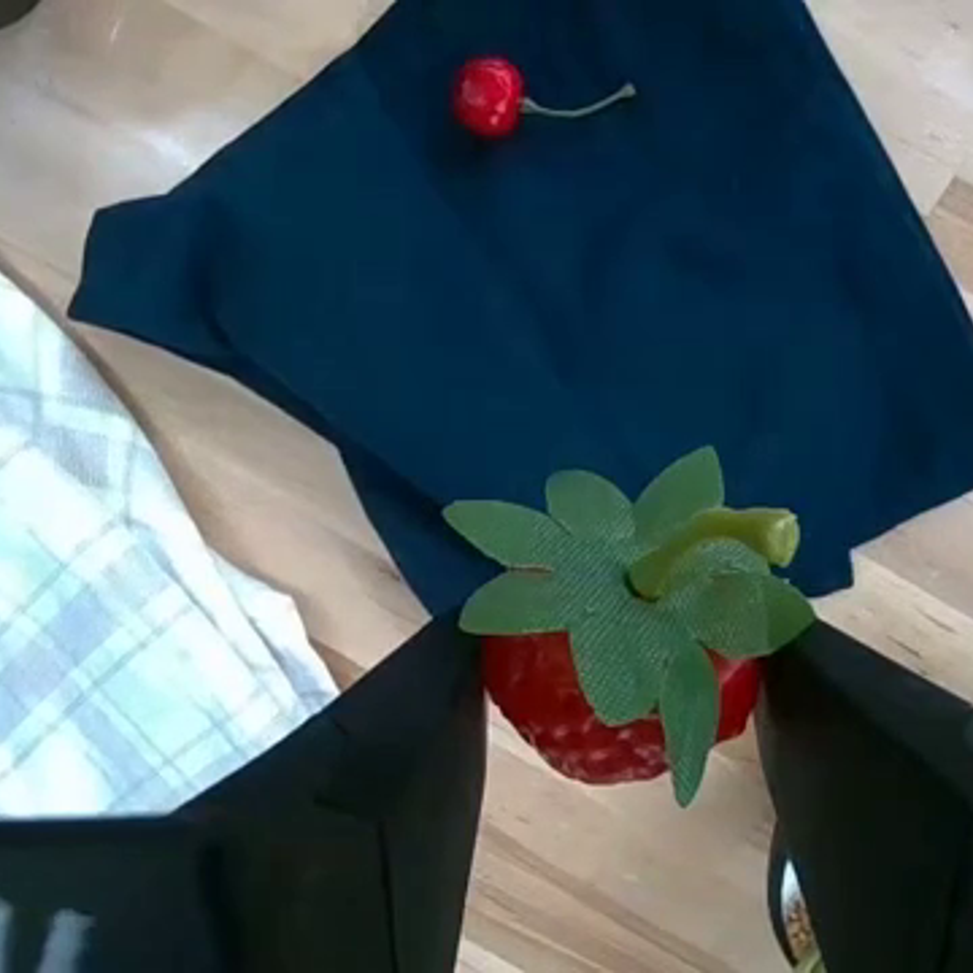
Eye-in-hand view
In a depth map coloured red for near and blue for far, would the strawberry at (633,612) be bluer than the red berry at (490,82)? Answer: no
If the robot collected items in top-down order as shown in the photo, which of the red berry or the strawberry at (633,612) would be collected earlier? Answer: the red berry
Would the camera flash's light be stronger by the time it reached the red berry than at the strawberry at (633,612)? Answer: no
